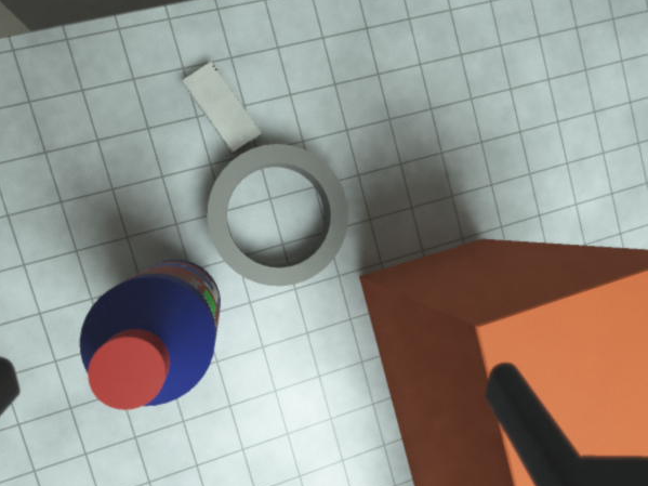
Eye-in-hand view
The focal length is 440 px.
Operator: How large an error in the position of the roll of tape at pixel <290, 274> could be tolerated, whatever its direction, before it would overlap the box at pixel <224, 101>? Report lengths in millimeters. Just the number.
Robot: 6
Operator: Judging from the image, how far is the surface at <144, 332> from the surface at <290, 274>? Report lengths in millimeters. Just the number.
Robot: 145
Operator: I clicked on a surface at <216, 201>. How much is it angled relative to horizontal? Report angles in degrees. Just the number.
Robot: 0
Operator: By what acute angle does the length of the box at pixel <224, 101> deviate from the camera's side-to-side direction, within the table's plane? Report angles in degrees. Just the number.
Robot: 55
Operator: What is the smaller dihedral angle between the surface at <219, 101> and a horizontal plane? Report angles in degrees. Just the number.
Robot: 0
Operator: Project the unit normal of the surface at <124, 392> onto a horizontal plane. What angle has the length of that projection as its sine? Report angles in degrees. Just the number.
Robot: 0
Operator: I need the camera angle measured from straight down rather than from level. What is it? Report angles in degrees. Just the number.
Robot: 12
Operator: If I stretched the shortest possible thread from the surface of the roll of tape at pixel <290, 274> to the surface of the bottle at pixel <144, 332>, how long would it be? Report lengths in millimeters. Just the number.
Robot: 16
